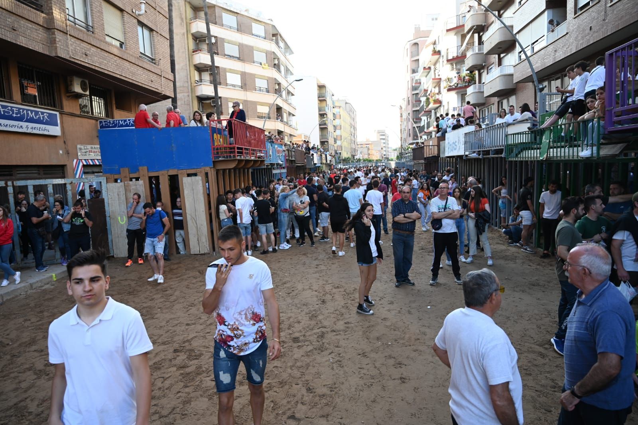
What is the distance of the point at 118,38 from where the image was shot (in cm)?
1545

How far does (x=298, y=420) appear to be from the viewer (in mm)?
4023

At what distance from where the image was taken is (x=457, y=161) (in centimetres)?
2352

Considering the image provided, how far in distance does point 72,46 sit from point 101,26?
236 cm

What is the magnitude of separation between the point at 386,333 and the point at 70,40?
13.0 m

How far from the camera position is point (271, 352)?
11.2 ft

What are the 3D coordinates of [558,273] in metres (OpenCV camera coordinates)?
(3.00, 0.76, 5.03)

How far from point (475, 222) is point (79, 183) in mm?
12585

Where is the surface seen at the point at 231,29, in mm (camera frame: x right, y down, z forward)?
(-8216, -17066, 37500)

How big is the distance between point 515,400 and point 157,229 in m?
8.71

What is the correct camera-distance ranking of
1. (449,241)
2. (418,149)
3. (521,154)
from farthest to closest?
1. (418,149)
2. (521,154)
3. (449,241)

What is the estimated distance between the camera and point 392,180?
19562 millimetres

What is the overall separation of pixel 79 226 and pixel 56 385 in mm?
8840

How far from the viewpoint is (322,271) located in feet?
32.0

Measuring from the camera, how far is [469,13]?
29.2 m

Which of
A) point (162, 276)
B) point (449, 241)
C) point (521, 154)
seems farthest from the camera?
point (521, 154)

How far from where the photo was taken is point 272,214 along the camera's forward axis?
40.5 ft

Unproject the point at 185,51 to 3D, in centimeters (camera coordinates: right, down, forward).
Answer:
(-1167, -1405, 3500)

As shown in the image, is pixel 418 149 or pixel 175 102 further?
pixel 418 149

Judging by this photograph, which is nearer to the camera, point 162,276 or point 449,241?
point 449,241

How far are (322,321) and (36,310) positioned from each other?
5.74 m

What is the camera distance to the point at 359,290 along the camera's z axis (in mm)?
6809
